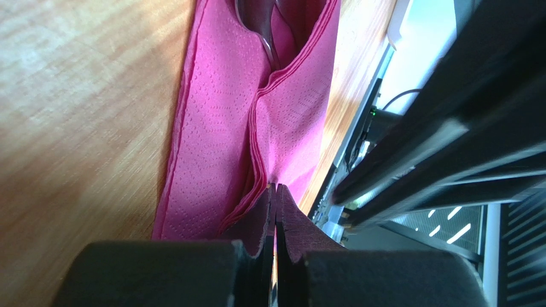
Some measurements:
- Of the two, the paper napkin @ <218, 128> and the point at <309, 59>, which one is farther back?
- the point at <309, 59>
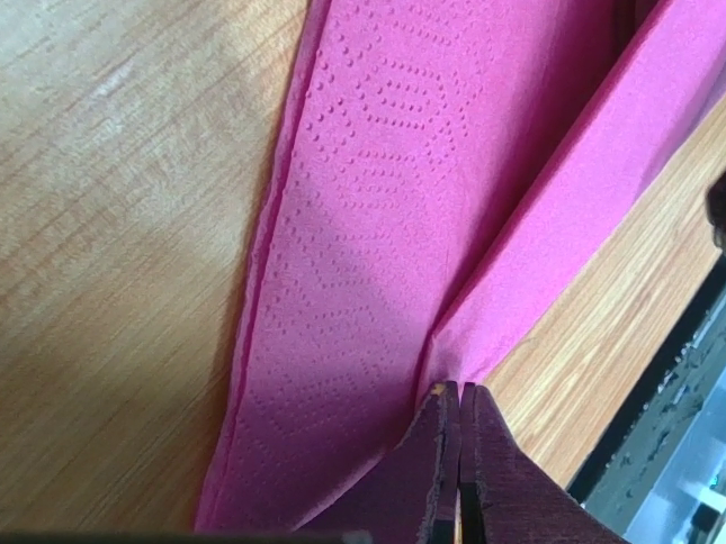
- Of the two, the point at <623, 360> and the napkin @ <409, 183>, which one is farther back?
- the point at <623, 360>
